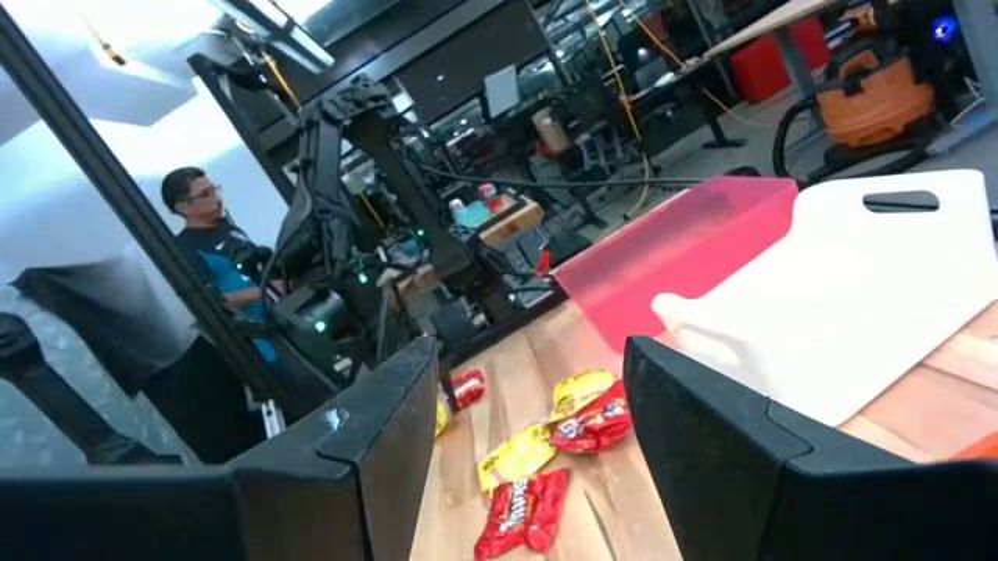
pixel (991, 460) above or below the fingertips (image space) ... below
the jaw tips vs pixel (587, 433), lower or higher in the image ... higher
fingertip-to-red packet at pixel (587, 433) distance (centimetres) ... 33.0
